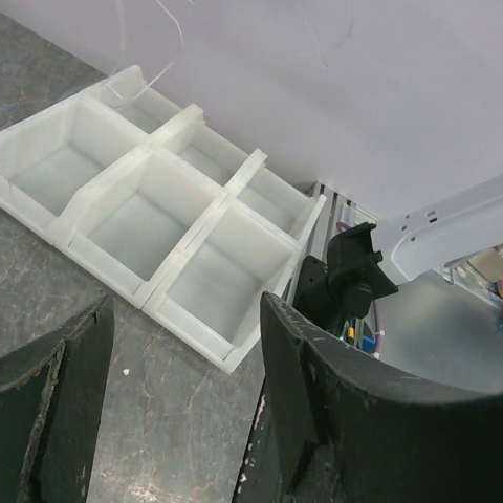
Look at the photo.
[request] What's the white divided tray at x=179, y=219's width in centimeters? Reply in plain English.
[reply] The span of the white divided tray at x=179, y=219 from edge to edge is 36 cm.
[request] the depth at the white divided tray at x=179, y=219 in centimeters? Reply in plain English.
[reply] In camera coordinates, the white divided tray at x=179, y=219 has a depth of 58 cm.
